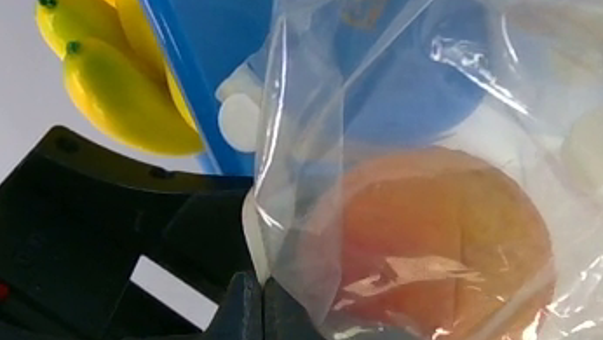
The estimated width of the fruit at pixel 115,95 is three centimetres.
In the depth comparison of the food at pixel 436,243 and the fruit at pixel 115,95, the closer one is the food.
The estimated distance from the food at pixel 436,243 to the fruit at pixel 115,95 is sixteen centimetres.
